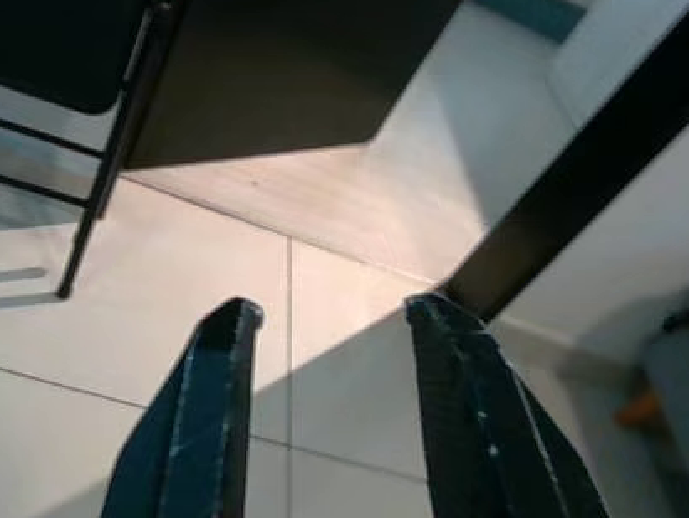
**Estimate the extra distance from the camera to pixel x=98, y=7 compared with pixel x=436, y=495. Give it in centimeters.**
Around 71.4 centimetres, I think.

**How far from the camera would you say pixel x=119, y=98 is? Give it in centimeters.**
Roughly 94.6 centimetres from the viewpoint.

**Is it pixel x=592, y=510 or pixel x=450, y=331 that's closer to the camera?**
Looks like pixel x=592, y=510.

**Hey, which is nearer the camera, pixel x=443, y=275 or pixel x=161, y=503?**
Should be pixel x=161, y=503.

